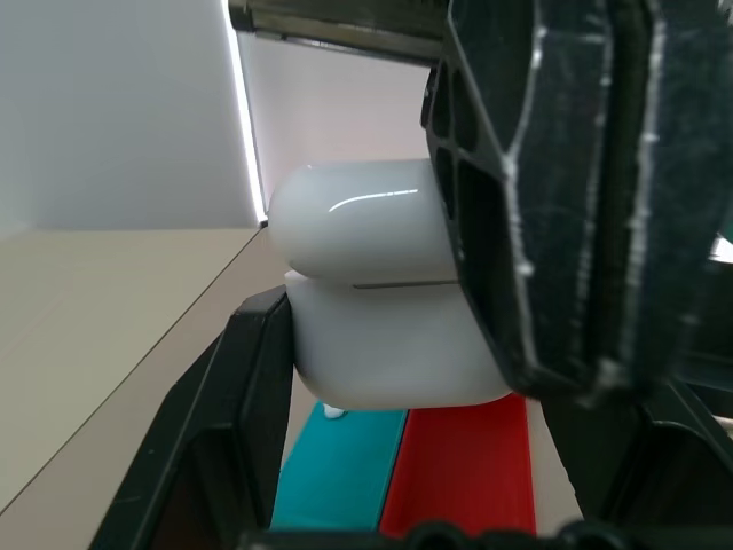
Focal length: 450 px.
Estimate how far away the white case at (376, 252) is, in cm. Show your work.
True span ≈ 4.8 cm
Edges: (356, 162), (411, 409)
Apparent span = √((411 - 356)² + (409 - 162)²) = 253 px
Depth = focal length · true span / apparent span = 450 · 4.8 / 253 = 8.5 cm
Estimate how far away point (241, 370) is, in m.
0.067
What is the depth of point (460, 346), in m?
0.085
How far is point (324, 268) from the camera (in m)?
0.073
